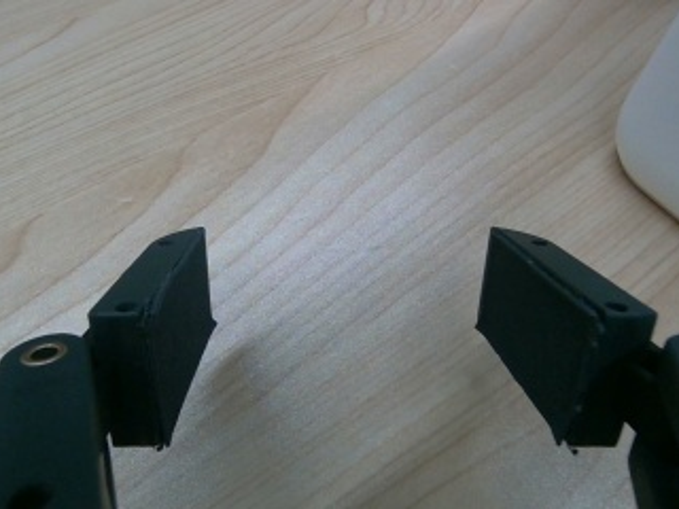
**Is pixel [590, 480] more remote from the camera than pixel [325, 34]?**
No

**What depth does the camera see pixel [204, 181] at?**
Roughly 141 mm

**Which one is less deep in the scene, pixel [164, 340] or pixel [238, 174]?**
Pixel [164, 340]

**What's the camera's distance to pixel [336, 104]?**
Roughly 160 mm

